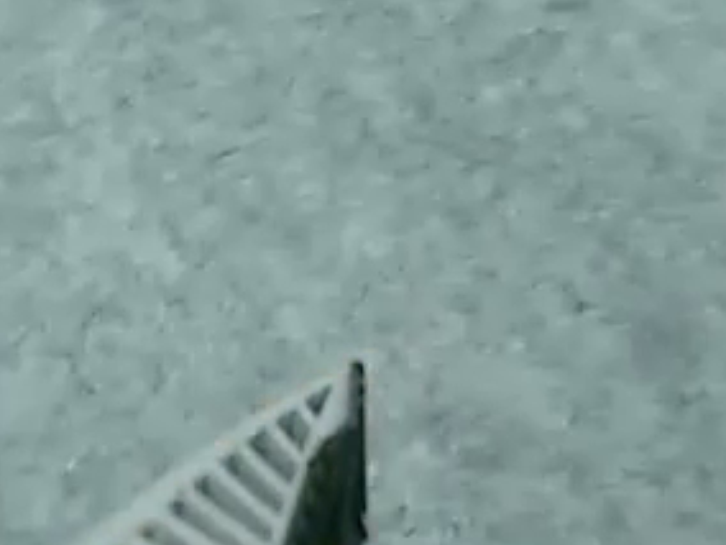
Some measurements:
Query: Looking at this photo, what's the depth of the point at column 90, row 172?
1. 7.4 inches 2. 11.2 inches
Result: 1
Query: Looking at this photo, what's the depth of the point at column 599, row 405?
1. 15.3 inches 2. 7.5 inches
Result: 2
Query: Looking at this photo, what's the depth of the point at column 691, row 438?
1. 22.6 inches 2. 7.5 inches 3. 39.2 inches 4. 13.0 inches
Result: 2
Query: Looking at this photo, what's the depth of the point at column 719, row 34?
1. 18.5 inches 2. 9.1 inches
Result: 2
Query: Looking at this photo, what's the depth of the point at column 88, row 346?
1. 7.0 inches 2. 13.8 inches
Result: 1
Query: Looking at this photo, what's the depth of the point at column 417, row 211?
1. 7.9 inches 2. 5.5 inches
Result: 1
